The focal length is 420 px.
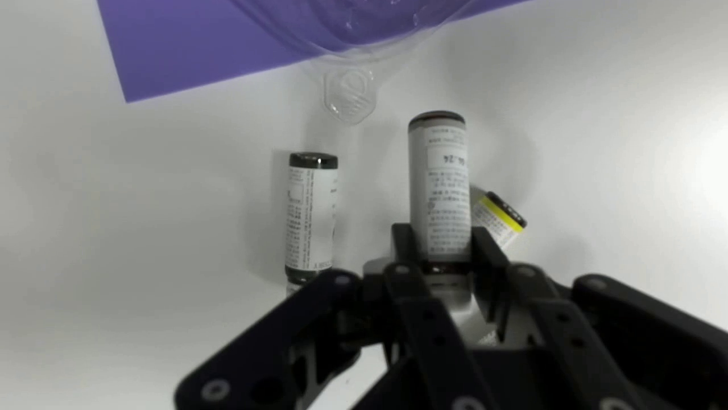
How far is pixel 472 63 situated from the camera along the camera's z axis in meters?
0.20

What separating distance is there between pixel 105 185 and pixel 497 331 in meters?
0.22

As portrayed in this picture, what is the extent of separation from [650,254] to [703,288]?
0.097ft

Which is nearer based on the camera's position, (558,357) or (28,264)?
(558,357)

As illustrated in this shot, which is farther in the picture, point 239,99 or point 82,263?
point 82,263

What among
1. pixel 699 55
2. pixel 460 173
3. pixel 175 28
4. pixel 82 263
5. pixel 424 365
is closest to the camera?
pixel 424 365

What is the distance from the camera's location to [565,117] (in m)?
0.20

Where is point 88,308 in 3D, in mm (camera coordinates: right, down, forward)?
(-169, 61, 253)

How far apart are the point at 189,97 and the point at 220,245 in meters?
0.08

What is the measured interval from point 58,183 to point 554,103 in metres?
0.27

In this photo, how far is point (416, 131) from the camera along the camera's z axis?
0.16 m

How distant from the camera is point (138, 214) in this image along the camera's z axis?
0.24m

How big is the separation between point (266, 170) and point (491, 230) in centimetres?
11.8

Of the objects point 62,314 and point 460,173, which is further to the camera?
point 62,314

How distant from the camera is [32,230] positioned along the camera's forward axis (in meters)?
0.25

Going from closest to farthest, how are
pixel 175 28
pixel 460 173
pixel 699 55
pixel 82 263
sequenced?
pixel 460 173 → pixel 699 55 → pixel 175 28 → pixel 82 263

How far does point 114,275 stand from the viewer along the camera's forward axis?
24.7cm

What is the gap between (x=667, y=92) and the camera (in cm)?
18.8

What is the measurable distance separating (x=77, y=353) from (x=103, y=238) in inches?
3.12

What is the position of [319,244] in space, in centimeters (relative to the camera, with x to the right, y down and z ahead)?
(-2.4, 1.8, 20.8)

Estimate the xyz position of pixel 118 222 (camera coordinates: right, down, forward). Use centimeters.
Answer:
(-14.3, 0.8, 24.0)

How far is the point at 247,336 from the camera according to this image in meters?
0.10

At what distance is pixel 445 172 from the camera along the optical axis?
15.6cm
